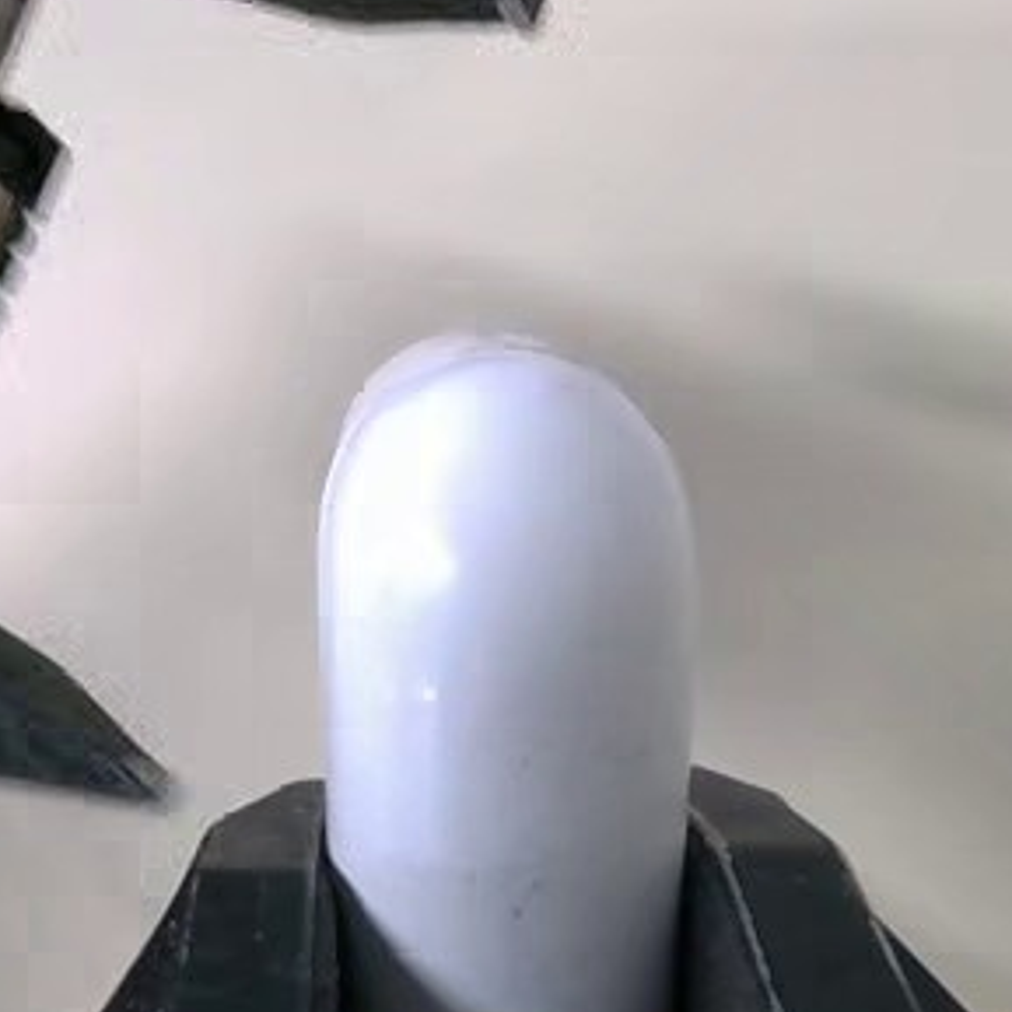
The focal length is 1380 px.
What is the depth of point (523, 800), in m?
0.072
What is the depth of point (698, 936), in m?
0.078
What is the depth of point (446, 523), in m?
0.072
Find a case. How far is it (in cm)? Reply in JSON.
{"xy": [506, 674], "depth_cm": 7.1}
